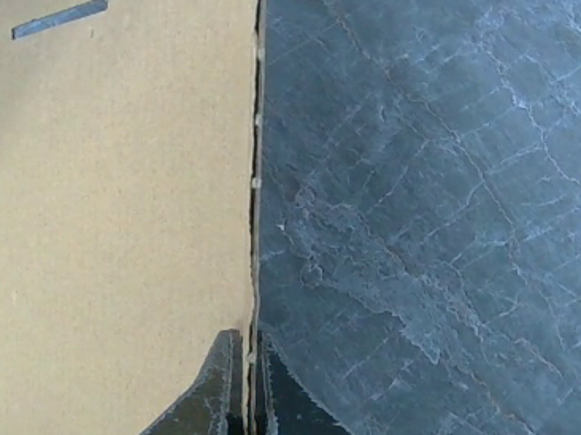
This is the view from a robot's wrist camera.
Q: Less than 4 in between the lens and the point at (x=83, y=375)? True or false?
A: false
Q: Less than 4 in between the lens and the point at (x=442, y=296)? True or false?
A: false
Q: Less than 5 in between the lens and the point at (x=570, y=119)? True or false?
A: false
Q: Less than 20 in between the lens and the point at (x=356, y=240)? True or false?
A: true
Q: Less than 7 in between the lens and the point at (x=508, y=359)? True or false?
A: false
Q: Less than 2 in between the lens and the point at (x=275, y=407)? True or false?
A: false
